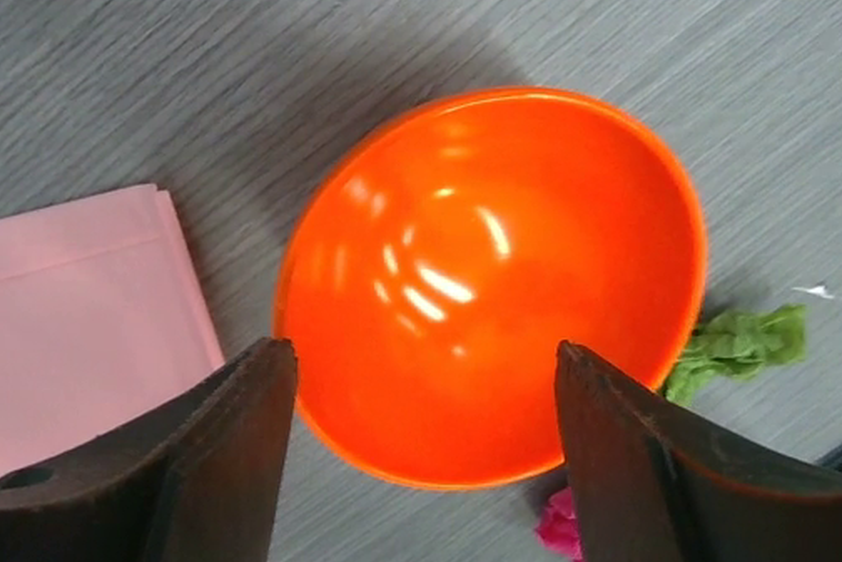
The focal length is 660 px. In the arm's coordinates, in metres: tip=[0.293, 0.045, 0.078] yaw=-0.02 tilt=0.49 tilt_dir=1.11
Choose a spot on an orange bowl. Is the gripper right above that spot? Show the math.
Orange bowl: at (502, 223)
Spot straight below the gripper: (394, 281)
Gap right in the image: about 0.032 m
Gap up in the image: about 0.013 m
Image right, in the arm's axes = (cos(yaw), sin(yaw)) = (cos(-0.02), sin(-0.02)) = (1.000, -0.020)
Image up, in the arm's axes = (-sin(yaw), cos(yaw)) = (0.020, 1.000)
Move = gap right * image right + gap up * image up = 0.032 * (1.000, -0.020) + 0.013 * (0.020, 1.000) = (0.032, 0.012) m
New position = tip + move = (0.293, 0.045) + (0.032, 0.012) = (0.325, 0.057) m
Length of the move = sqrt(0.032^2 + 0.012^2) = 0.034 m
Lined up (within 0.02 m)? 0.034 >= 0.02, so no
